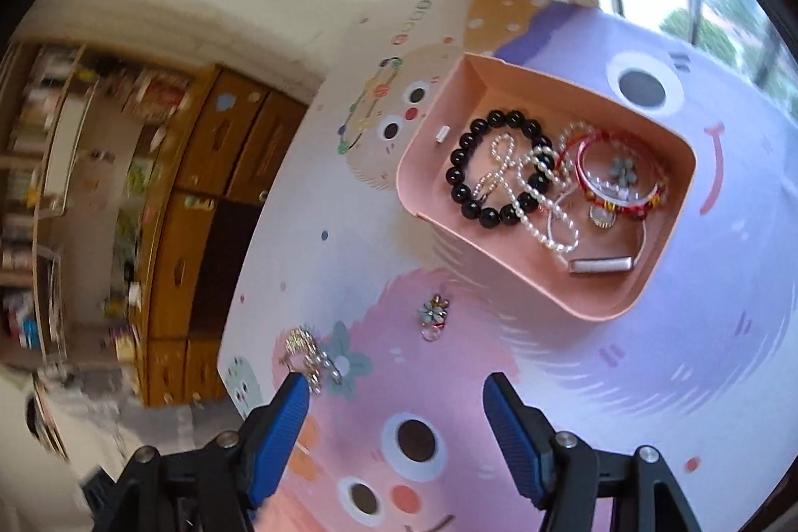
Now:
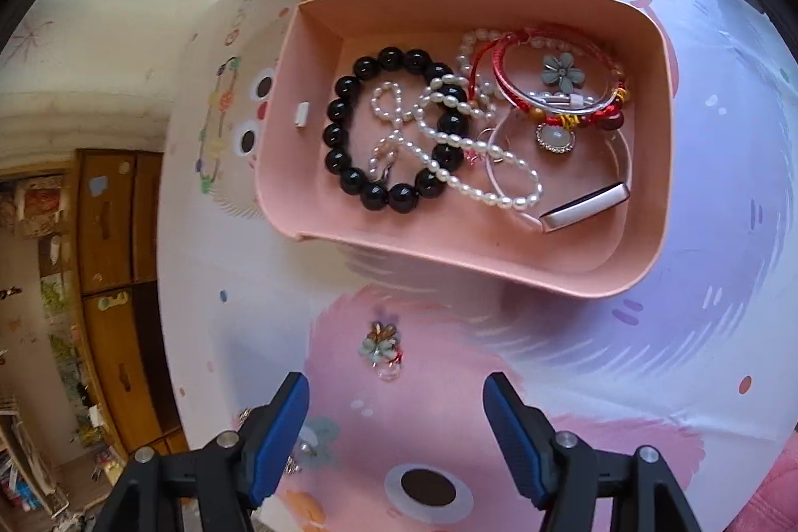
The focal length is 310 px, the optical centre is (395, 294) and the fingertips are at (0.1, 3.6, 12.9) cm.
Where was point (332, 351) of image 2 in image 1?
[395, 305]
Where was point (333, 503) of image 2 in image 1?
[329, 432]
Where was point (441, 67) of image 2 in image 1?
[545, 139]
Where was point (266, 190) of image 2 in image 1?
[402, 175]
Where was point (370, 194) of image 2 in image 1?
[469, 206]
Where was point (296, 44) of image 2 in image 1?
[454, 82]
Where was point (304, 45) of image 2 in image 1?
[459, 84]
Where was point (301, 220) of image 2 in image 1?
[419, 205]
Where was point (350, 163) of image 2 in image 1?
[463, 180]
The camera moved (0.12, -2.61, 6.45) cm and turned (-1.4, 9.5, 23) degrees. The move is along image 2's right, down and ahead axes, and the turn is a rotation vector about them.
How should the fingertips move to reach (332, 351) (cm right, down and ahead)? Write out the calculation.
Same point in image 1: (395, 305)
Lens distortion: small
Corrected for the turn = (395, 305) rotated by (1.4, -9.5, -23) degrees = (347, 307)
Parallax in y = 307 - 351 = -44 px
Pixels from centre = 307 - 294 = 13 px
Depth = (focal length * move down - pixels from centre * move ahead) / parallax = (310 * (-2.61) - 13 * 6.45) / (-44) = (-809.1 - 83.85) / (-44) = -892.95 / (-44) = 20.3 cm
Right of the camera = (x - centre x) * depth / focal length = (332 - 395) * 20.3 / 310 = -4.1 cm
Down from the camera = (y - centre y) * depth / focal length = (351 - 294) * 20.3 / 310 = 3.7 cm
From the fingertips = (right, down, depth) - fingertips = (-4.1, 3.7, 20.3) - (0.1, 3.6, 12.9) = (-4.2, 0.1, 7.4) cm
Between the fingers? no
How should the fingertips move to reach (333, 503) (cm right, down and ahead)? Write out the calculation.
Same point in image 1: (329, 432)
Lens distortion: too large to triangulate
Depth by eye ~ 23.8 cm
Right of the camera ~ -5.9 cm
Down from the camera ~ 19.5 cm
From the fingertips = (right, down, depth) - fingertips = (-5.9, 19.5, 23.8) - (0.1, 3.6, 12.9) = (-6.0, 15.9, 10.9) cm
Between the fingers? no
